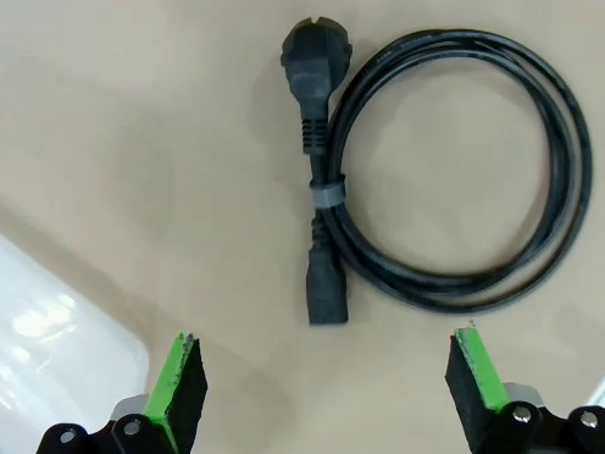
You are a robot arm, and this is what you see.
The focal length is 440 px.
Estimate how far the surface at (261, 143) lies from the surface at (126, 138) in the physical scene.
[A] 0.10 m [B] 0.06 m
[A]
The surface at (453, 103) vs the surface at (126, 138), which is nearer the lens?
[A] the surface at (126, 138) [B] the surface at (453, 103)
[B]
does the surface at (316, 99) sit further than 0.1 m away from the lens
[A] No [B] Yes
[B]
